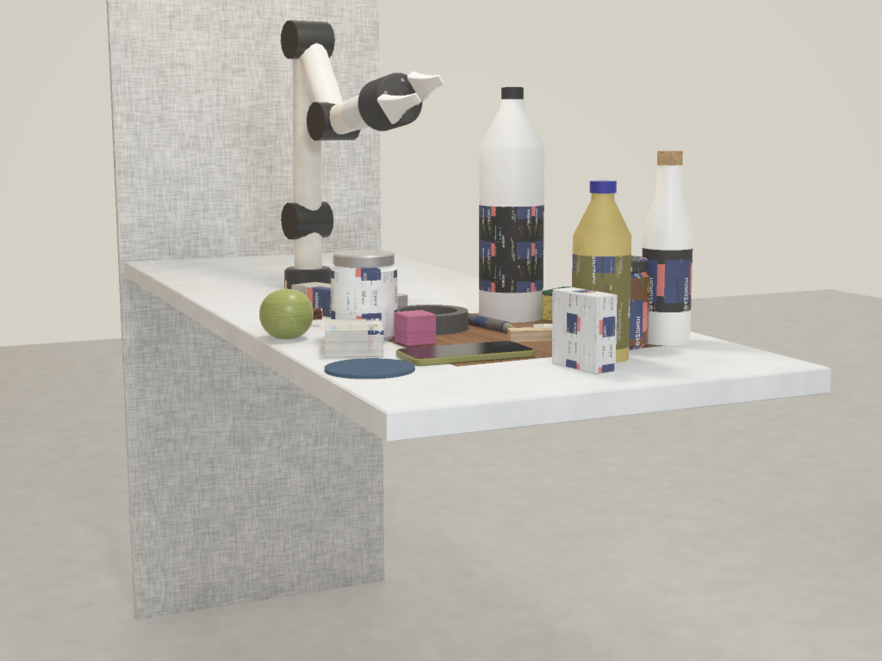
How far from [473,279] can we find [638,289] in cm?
70.9

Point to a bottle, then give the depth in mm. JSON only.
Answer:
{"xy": [668, 256], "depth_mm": 1484}

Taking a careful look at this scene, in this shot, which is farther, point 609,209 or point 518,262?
point 518,262

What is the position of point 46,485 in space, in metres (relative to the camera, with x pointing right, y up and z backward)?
(-1.097, -0.433, -3.484)

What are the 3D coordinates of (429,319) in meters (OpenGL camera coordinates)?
(-0.014, 0.013, -1.502)

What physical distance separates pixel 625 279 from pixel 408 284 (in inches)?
29.11

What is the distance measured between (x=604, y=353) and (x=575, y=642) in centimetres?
124.0

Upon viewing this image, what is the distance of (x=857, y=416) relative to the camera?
14.026ft

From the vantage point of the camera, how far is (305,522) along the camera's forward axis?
2658 mm

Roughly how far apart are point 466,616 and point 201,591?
0.551 metres

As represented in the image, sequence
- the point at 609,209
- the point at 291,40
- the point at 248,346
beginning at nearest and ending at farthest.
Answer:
the point at 609,209 → the point at 248,346 → the point at 291,40

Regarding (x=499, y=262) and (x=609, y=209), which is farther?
(x=499, y=262)

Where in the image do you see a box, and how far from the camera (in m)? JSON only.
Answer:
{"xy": [354, 338], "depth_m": 1.428}

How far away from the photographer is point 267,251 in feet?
8.320

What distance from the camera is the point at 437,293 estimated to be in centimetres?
197.2

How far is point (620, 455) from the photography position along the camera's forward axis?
3785 millimetres

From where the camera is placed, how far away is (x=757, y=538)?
9.943ft

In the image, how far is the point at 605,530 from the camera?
3091mm

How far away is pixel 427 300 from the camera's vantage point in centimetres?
188.6
